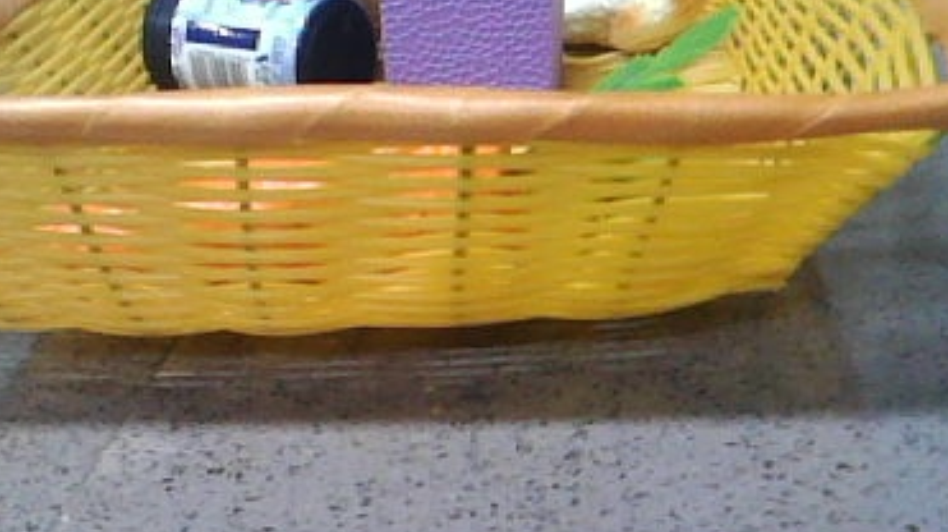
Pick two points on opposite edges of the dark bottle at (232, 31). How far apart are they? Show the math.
Real span: about 8.7 cm
Edge pixels: (144, 31), (376, 31)
Span in pixels = 376 - 144 = 232 px
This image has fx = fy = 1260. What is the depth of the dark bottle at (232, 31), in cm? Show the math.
Distance from the camera = focal length * real span / span in pixels = 1260 * 8.7 / 232 = 47.2 cm
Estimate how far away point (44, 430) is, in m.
0.30
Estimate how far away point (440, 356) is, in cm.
32.1
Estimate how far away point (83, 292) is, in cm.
29.0
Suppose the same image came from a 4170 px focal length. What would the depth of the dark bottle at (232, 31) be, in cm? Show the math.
Distance from the camera = focal length * real span / span in pixels = 4170 * 8.7 / 232 = 156.4 cm
